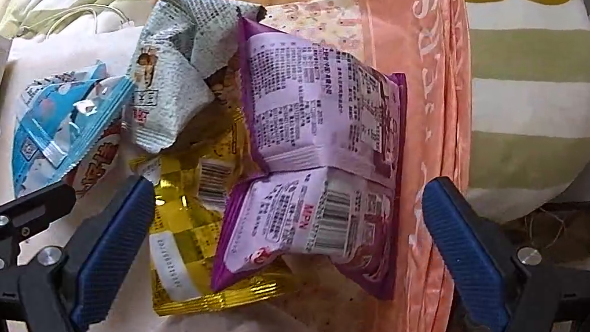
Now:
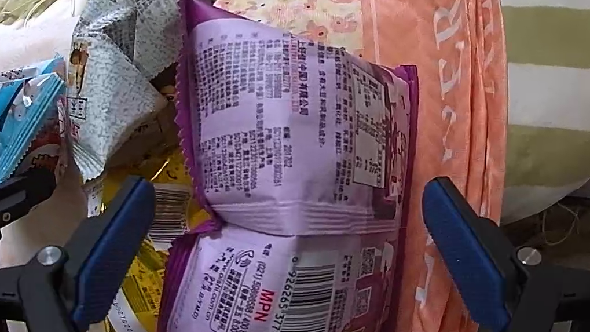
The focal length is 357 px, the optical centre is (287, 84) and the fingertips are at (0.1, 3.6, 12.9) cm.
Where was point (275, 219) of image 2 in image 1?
[313, 157]
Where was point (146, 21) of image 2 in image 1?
[205, 33]
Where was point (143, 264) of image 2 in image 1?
[195, 221]
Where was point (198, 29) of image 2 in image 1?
[252, 39]
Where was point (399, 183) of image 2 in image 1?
[392, 154]
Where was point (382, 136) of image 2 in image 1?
[379, 117]
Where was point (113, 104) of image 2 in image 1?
[180, 94]
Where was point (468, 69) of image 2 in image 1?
[442, 73]
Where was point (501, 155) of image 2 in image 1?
[467, 132]
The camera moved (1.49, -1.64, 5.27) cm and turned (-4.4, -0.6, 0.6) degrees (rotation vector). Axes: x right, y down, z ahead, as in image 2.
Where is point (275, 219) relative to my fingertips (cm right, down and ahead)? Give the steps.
In image 1: (313, 157)
Lens distortion: small
Corrected for the turn = (313, 157) rotated by (4.4, 0.6, -0.6) degrees = (317, 129)
Parallax in y = 129 - 219 = -90 px
Pixels from centre = 129 - 84 = 45 px
Depth = (focal length * move down - pixels from centre * move ahead) / parallax = (357 * (-1.64) - 45 * 5.27) / (-90) = (-585.48 - 237.15) / (-90) = -822.63 / (-90) = 9.1 cm
Right of the camera = (x - centre x) * depth / focal length = (275 - 287) * 9.1 / 357 = -0.3 cm
Down from the camera = (y - centre y) * depth / focal length = (219 - 84) * 9.1 / 357 = 3.4 cm
Offset = (right, down, depth) - fingertips = (-0.3, 3.4, 9.1) - (0.1, 3.6, 12.9) = (-0.4, -0.2, -3.8) cm
Would closing now pinch that exact spot? maybe
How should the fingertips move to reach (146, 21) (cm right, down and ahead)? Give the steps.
In image 1: (205, 33)
Lens distortion: too large to triangulate
Estimated depth ~ 14.0 cm
Right of the camera ~ -5.9 cm
Down from the camera ~ -2.7 cm
Offset = (right, down, depth) - fingertips = (-5.9, -2.7, 14.0) - (0.1, 3.6, 12.9) = (-6.0, -6.3, 1.1) cm
Would closing now pinch that exact spot? no
